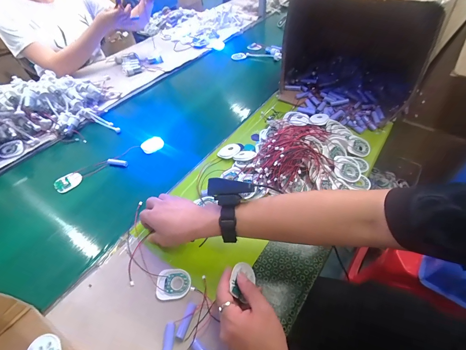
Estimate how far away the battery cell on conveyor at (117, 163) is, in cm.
62.9
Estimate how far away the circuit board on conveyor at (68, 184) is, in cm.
59.5
